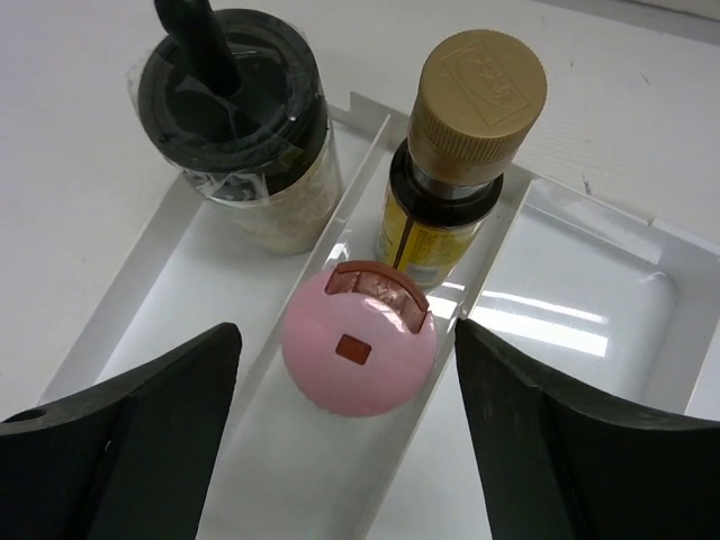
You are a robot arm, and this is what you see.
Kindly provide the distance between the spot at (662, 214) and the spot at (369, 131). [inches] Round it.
Straight line: 7 inches.
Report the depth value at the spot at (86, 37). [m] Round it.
Somewhere near 0.28 meters.
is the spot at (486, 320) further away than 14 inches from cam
No
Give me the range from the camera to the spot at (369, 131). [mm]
I'd say 255 millimeters.
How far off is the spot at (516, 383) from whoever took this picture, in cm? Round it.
9 centimeters or so.
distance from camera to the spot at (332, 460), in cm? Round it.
About 22 centimeters from the camera.
